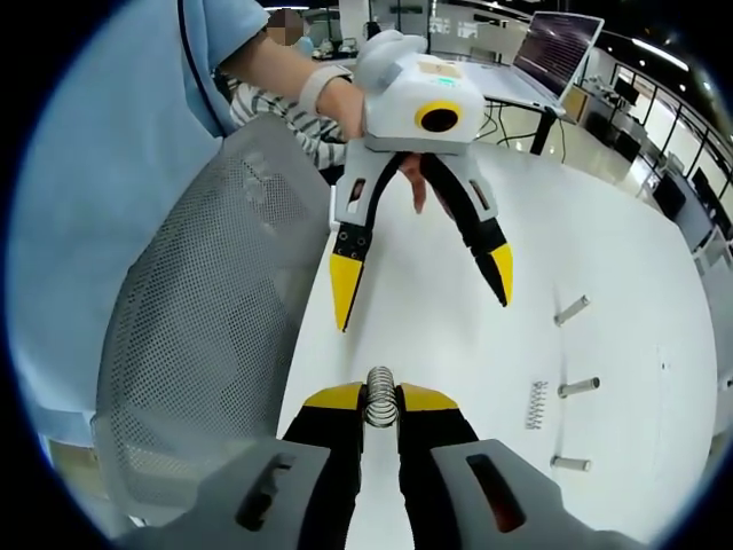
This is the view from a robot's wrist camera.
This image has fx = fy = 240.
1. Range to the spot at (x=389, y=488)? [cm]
16.2
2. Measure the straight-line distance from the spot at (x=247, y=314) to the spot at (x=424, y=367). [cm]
18.6
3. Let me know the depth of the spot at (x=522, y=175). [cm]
37.4
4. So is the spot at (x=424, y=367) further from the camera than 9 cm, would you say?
yes
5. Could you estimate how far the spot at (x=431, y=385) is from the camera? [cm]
21.3
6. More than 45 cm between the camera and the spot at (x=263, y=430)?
no
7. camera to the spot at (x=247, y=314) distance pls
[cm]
22.5
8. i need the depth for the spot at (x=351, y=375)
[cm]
22.3
